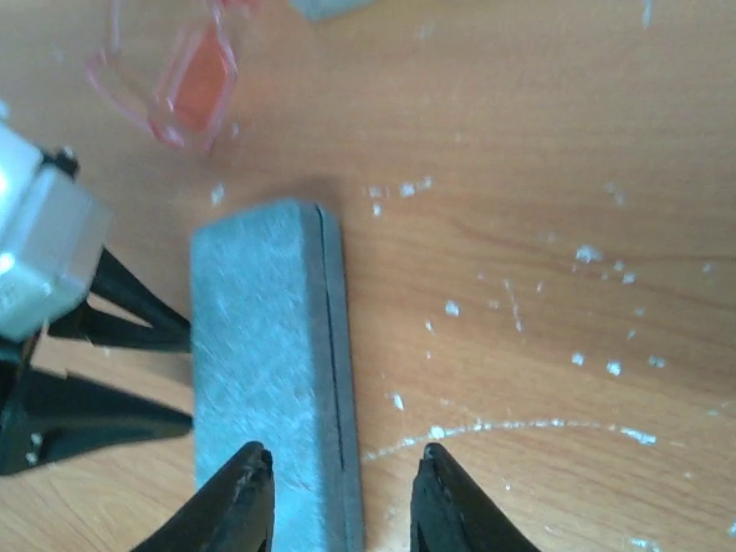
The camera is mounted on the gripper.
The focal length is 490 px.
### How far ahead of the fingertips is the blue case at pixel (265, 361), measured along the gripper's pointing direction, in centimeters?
9.9

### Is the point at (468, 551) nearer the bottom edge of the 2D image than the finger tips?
yes

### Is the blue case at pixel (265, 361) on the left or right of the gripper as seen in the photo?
left

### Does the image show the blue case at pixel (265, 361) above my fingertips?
yes

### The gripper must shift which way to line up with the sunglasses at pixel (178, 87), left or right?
left

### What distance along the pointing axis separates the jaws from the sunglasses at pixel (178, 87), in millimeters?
265

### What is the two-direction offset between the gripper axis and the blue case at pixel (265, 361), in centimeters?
3.3 left, 4.6 down

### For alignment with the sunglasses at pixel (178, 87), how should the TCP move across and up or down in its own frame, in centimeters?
10.7 left, 4.8 up

